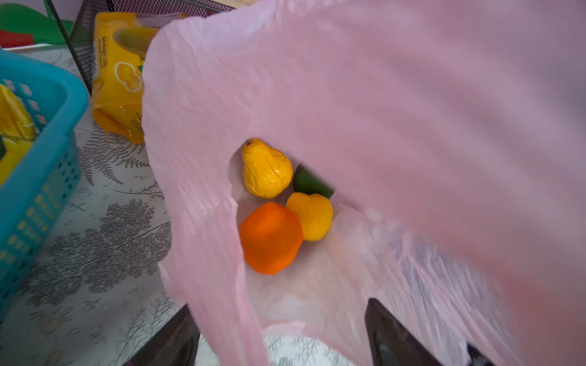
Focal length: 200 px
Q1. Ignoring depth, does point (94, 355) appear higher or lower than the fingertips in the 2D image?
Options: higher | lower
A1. lower

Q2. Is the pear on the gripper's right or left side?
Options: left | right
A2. left

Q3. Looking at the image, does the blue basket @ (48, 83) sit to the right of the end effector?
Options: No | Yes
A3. No

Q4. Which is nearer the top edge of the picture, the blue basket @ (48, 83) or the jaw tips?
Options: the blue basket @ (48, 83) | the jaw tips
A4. the blue basket @ (48, 83)

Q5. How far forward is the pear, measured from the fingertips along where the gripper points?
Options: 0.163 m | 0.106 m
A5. 0.163 m

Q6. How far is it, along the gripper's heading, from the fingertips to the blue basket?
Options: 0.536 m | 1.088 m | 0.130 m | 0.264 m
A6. 0.130 m

